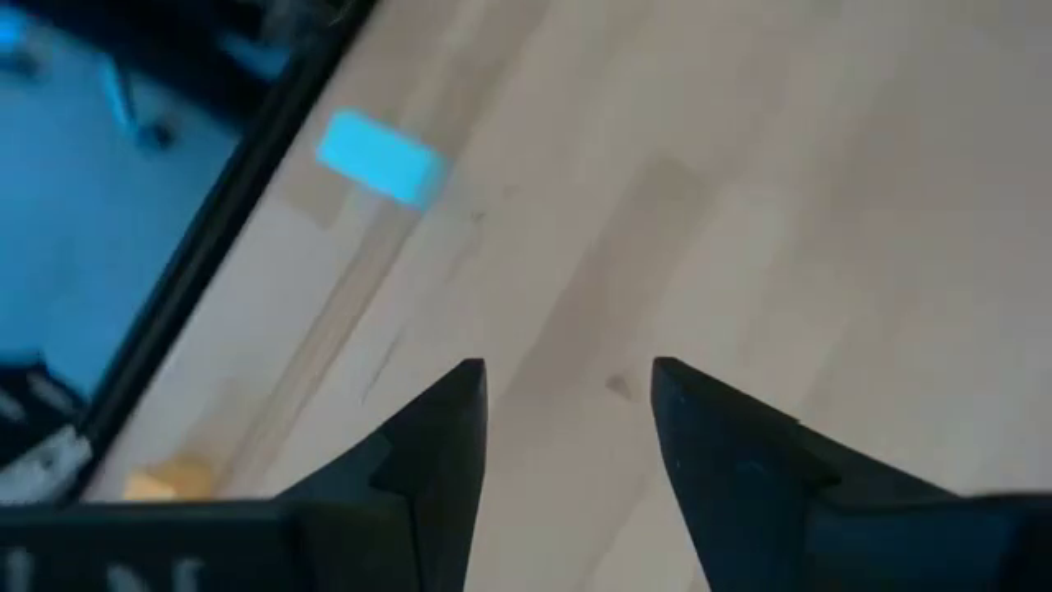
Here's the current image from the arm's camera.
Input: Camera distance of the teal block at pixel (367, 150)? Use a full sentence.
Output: The camera sees the teal block at pixel (367, 150) at a depth of 0.290 m.
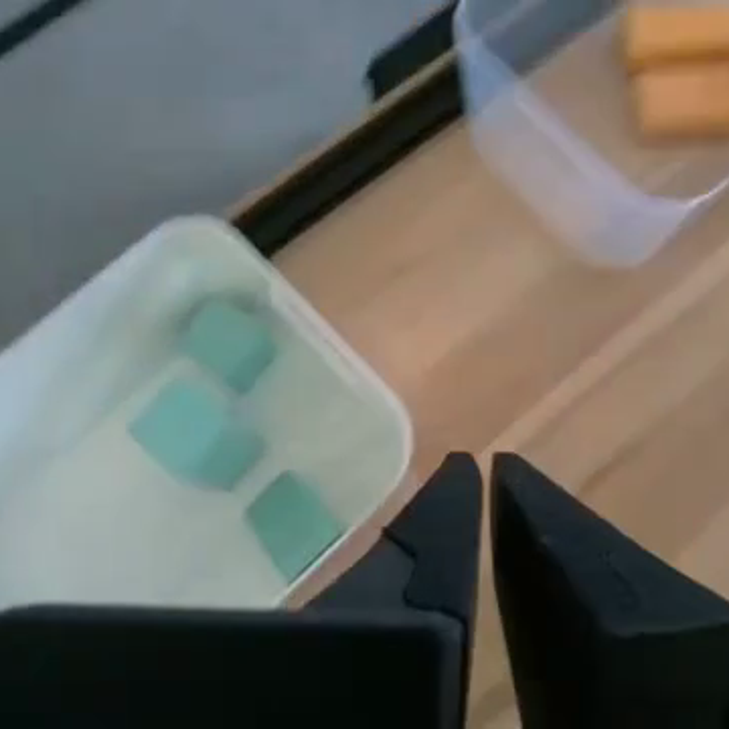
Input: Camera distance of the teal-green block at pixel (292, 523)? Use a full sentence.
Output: The camera sees the teal-green block at pixel (292, 523) at a depth of 0.281 m.
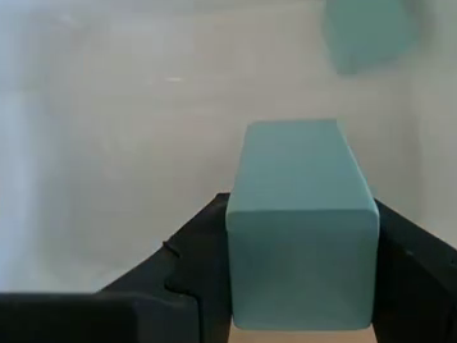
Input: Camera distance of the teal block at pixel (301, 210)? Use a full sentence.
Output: The camera sees the teal block at pixel (301, 210) at a depth of 0.078 m.
